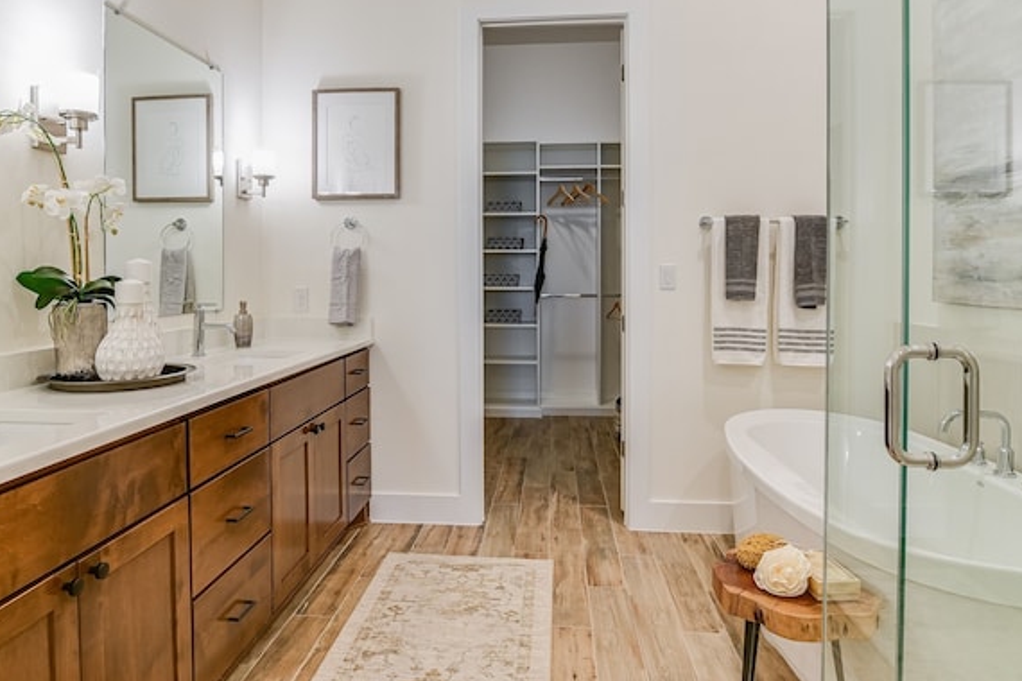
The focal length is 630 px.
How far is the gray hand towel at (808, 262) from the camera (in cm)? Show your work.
Edges: (810, 215), (810, 309)
Physical size ≈ 40.8 cm
Size in pixels = 309 - 215 = 94 px
Distance from the camera = focal length × physical size / size in pixels = 630 × 40.8 / 94 = 273.4 cm
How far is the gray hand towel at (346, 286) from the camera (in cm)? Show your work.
Edges: (347, 248), (343, 325)
Physical size ≈ 35.9 cm
Size in pixels = √((347 - 343)² + (325 - 248)²) = 77 px
Distance from the camera = focal length × physical size / size in pixels = 630 × 35.9 / 77 = 293.7 cm
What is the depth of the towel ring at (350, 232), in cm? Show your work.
Edges: (331, 234), (368, 234)
Physical size ≈ 17.6 cm
Size in pixels = 368 - 331 = 37 px
Distance from the camera = focal length × physical size / size in pixels = 630 × 17.6 / 37 = 299.7 cm
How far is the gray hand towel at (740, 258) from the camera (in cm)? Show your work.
Edges: (743, 215), (739, 301)
Physical size ≈ 37.8 cm
Size in pixels = √((743 - 739)² + (301 - 215)²) = 86 px
Distance from the camera = focal length × physical size / size in pixels = 630 × 37.8 / 86 = 276.9 cm
